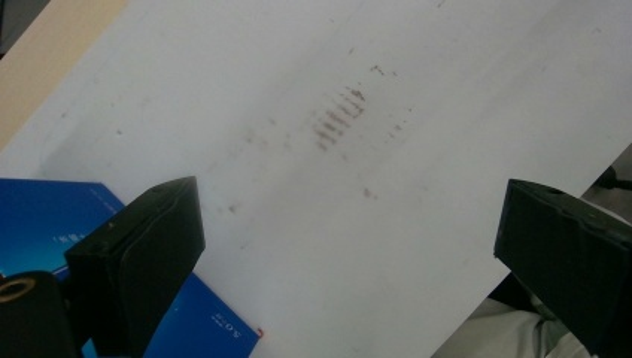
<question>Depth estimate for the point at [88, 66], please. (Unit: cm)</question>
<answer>35.9</answer>
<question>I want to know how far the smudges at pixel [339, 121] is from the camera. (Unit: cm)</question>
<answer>33.9</answer>
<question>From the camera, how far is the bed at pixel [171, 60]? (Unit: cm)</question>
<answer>no bed in view</answer>
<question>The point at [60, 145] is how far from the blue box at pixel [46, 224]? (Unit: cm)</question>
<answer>15.6</answer>
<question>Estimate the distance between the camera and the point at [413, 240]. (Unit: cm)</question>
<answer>33.2</answer>
